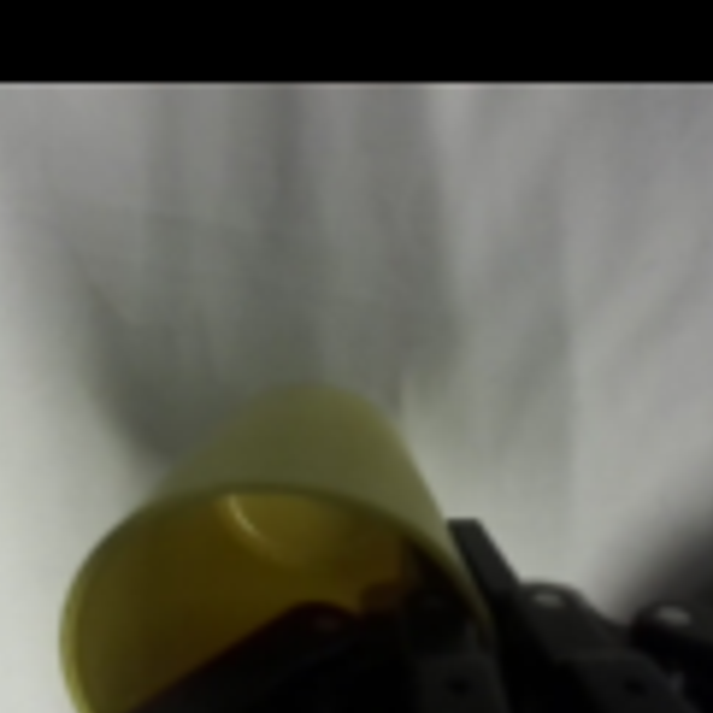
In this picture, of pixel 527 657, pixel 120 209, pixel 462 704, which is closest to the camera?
pixel 462 704

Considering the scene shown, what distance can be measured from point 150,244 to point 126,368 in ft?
0.114

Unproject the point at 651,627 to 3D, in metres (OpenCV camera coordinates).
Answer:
(0.047, 0.043, 0.110)

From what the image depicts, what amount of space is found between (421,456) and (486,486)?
0.023m

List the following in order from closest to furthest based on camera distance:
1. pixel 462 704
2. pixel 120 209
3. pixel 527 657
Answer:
pixel 462 704
pixel 527 657
pixel 120 209

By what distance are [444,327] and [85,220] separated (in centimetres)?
10.2

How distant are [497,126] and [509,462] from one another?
0.094 meters

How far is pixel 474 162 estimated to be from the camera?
201 millimetres

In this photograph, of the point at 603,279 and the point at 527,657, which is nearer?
the point at 527,657

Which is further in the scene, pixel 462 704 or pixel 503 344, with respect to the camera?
pixel 503 344

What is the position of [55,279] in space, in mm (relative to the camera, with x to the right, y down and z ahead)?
(-81, -20, 195)

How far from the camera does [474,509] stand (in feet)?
0.718

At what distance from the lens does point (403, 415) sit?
0.211 meters

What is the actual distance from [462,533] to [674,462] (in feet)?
0.367

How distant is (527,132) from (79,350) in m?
0.135

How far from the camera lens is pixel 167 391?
20.3cm

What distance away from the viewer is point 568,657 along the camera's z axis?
9.4cm

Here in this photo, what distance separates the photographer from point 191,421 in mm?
205

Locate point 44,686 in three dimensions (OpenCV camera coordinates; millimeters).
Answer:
(-102, 107, 215)

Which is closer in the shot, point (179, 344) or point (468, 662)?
point (468, 662)

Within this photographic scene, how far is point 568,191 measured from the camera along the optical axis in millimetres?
205

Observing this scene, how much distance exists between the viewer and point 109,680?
0.125m

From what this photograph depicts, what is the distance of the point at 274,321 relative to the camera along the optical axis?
0.664 feet
